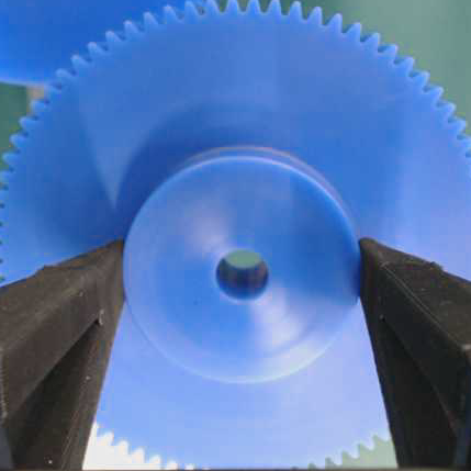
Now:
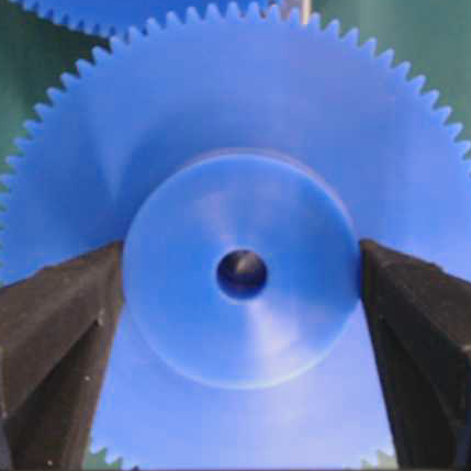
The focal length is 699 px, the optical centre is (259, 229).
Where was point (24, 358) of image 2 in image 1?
on the gripper
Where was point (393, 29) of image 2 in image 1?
hidden
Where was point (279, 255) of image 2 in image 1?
moved
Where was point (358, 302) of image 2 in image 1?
moved
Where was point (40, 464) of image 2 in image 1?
on the gripper
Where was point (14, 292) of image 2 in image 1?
on the gripper
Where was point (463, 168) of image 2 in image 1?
moved
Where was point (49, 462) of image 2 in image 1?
on the gripper
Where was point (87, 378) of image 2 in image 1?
on the gripper
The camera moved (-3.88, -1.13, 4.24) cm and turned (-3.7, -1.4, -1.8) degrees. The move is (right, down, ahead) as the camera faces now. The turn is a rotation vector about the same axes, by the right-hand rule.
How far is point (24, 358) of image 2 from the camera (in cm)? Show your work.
In image 1: it moves with the camera, so can't triangulate
Estimated depth ≈ 10.2 cm
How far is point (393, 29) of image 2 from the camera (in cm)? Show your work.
In image 1: hidden, so can't triangulate
Estimated depth ≈ 23.7 cm
